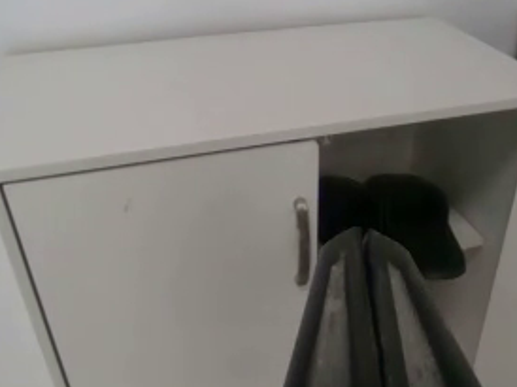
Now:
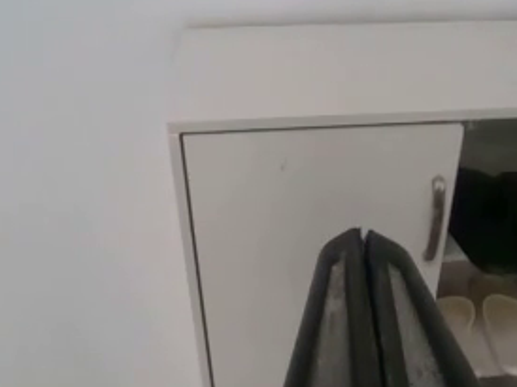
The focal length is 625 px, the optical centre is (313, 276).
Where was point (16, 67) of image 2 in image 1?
out of view
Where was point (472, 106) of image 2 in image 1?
[324, 121]
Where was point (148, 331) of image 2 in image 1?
[17, 386]
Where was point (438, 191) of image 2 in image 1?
[301, 212]
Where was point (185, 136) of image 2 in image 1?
[6, 186]
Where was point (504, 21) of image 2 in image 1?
[354, 24]
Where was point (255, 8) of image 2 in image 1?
[86, 27]
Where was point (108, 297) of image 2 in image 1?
out of view
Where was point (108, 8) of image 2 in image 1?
out of view
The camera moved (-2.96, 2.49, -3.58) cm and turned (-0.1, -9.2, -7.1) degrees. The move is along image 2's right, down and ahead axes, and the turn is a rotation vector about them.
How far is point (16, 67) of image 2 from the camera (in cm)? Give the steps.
Match in image 1: out of view, so can't triangulate
Depth by eye: about 70.0 cm
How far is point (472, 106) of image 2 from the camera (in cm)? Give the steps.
Match in image 1: (324, 121)
Lens distortion: small
With the camera's turn undone = (324, 121) rotated by (0.1, 9.2, 7.1) degrees = (445, 126)
Shift in x = 445 - 472 = -27 px
Pixels from centre = 445 - 313 = 132 px
Depth = (focal length * move right - pixels from centre * move ahead) / shift = (625 * (-2.96) - 132 * (-3.58)) / (-27) = (-1850 - (-472.56)) / (-27) = -1377.44 / (-27) = 51.0 cm
